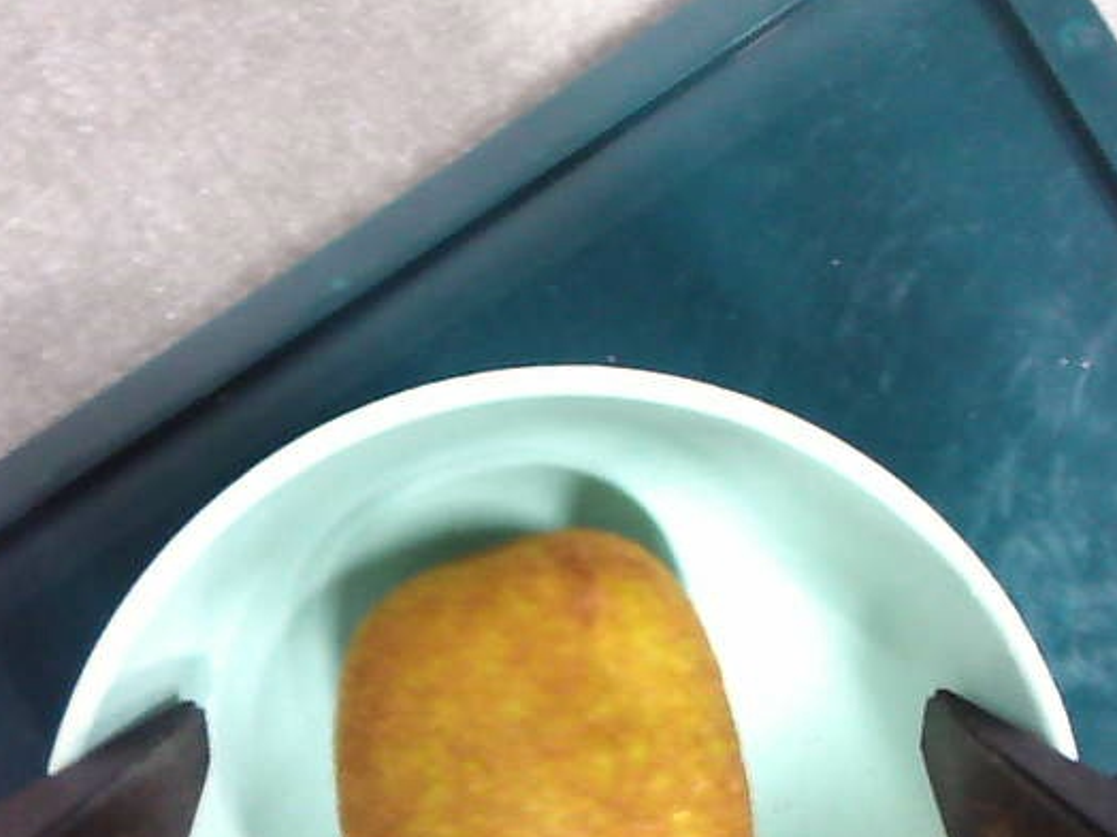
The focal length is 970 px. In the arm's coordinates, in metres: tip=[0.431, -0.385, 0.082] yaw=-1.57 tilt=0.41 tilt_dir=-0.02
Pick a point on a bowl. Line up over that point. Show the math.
Bowl: at (832, 554)
Going straight down, the gripper lands at: (578, 722)
Offset right in the picture ≈ 0.039 m
Offset up in the picture ≈ 0.021 m
Picture right, in the arm's axes = (cos(yaw), sin(yaw)) = (cos(-1.57), sin(-1.57)) = (0.001, -1.000)
Picture up, in the arm's axes = (-sin(yaw), cos(yaw)) = (1.000, 0.001)
Move = offset right * picture right + offset up * picture up = 0.039 * (0.001, -1.000) + 0.021 * (1.000, 0.001) = (0.021, -0.039) m
New position = tip + move = (0.431, -0.385) + (0.021, -0.039) = (0.452, -0.424) m
Distance to move = sqrt(0.021^2 + (-0.039)^2) = 0.044 m
Lined up before the move (within 0.02 m)? 0.044 >= 0.02, so no
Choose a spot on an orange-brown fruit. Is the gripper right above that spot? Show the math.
Orange-brown fruit: at (542, 778)
Going straight down, the gripper lands at: (578, 722)
Offset right in the picture ≈ -0.005 m
Offset up in the picture ≈ -0.006 m
Picture right, in the arm's axes = (cos(yaw), sin(yaw)) = (cos(-1.57), sin(-1.57)) = (0.001, -1.000)
Picture up, in the arm's axes = (-sin(yaw), cos(yaw)) = (1.000, 0.001)
Move = offset right * picture right + offset up * picture up = -0.005 * (0.001, -1.000) + (-0.006) * (1.000, 0.001) = (-0.006, 0.005) m
New position = tip + move = (0.431, -0.385) + (-0.006, 0.005) = (0.425, -0.380) m
Distance to move = sqrt((-0.006)^2 + 0.005^2) = 0.008 m
Lined up (within 0.02 m)? 0.008 < 0.02, so yes
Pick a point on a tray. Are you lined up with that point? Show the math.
Tray: at (898, 256)
Going straight down, the gripper lands at: (578, 722)
Offset right in the picture ≈ 0.058 m
Offset up in the picture ≈ 0.074 m
Picture right, in the arm's axes = (cos(yaw), sin(yaw)) = (cos(-1.57), sin(-1.57)) = (0.001, -1.000)
Picture up, in the arm's axes = (-sin(yaw), cos(yaw)) = (1.000, 0.001)
Move = offset right * picture right + offset up * picture up = 0.058 * (0.001, -1.000) + 0.074 * (1.000, 0.001) = (0.074, -0.058) m
New position = tip + move = (0.431, -0.385) + (0.074, -0.058) = (0.505, -0.443) m
Distance to move = sqrt(0.074^2 + (-0.058)^2) = 0.094 m
Lined up (within 0.02 m)? 0.094 >= 0.02, so no
